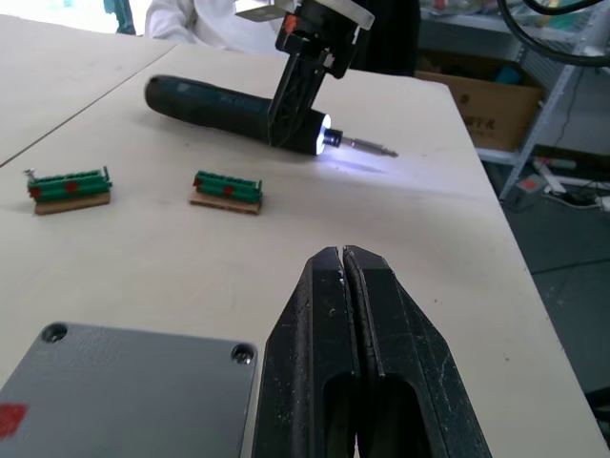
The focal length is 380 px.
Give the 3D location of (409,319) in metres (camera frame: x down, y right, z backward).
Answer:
(0.016, 0.019, -0.067)

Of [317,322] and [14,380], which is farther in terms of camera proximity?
[14,380]

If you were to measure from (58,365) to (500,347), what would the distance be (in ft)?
0.692

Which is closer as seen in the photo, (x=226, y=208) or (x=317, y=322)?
(x=317, y=322)

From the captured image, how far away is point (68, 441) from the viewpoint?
0.103 metres

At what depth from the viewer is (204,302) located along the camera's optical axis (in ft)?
0.681

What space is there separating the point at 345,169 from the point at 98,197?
198 mm

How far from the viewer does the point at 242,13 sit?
12.11 inches

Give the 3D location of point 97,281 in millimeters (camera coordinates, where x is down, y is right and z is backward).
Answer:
(29, -117, -211)

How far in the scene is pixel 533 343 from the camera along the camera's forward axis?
213 mm

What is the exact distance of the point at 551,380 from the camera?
7.74 inches

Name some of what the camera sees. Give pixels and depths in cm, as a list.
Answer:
- lid (123, 390): 11.5 cm

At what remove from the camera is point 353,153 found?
36.1 centimetres

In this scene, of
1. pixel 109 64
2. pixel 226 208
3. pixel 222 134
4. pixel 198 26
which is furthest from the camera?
pixel 198 26

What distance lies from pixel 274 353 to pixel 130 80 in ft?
1.503

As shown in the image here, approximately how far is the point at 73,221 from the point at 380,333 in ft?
0.812

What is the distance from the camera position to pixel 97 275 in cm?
21.4

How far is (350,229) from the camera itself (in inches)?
10.74
